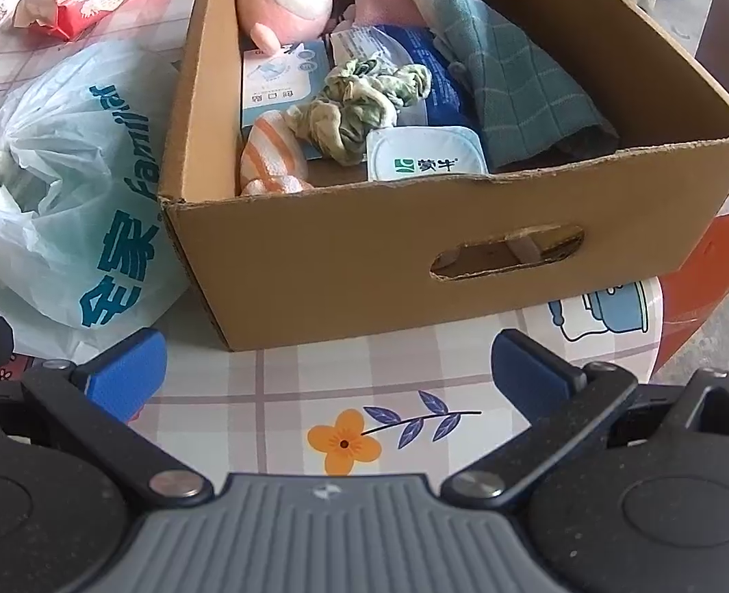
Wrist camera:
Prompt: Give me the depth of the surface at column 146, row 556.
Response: 4.7cm

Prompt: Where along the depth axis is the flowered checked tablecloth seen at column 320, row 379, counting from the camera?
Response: 28.1cm

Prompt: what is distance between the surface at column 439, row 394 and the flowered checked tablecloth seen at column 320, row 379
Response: 6.5cm

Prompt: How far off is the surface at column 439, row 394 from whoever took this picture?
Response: 27.8cm

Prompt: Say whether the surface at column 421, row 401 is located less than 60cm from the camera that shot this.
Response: Yep

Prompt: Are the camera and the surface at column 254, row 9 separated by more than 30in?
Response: Nope

